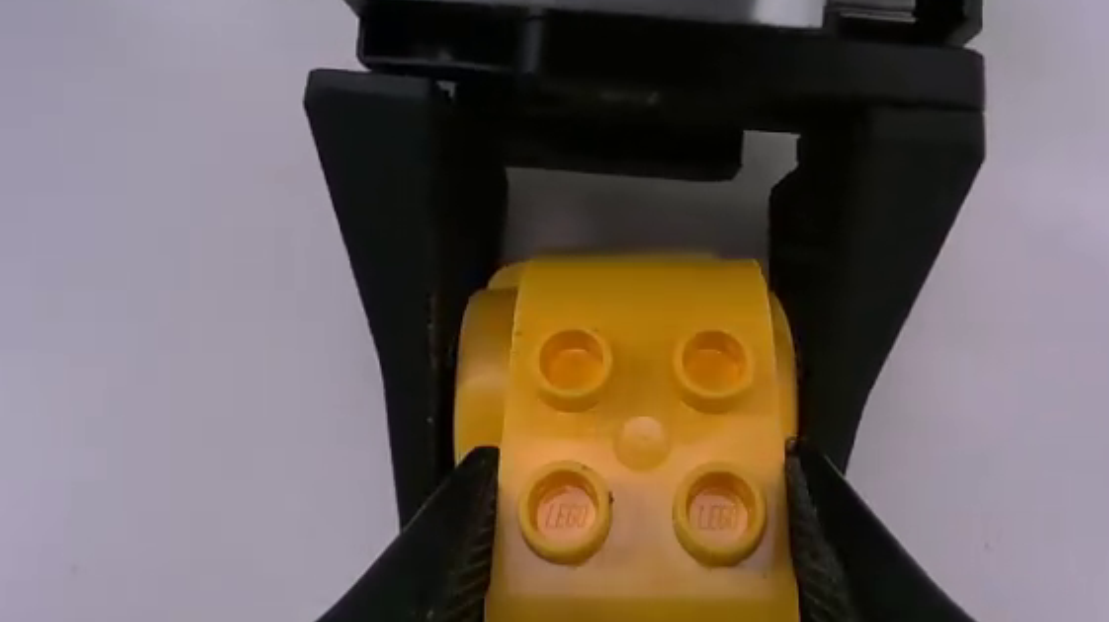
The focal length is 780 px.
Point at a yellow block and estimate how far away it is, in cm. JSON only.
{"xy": [629, 382], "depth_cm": 9.3}
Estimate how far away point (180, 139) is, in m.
0.184
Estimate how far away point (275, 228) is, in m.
0.173
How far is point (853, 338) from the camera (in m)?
0.115
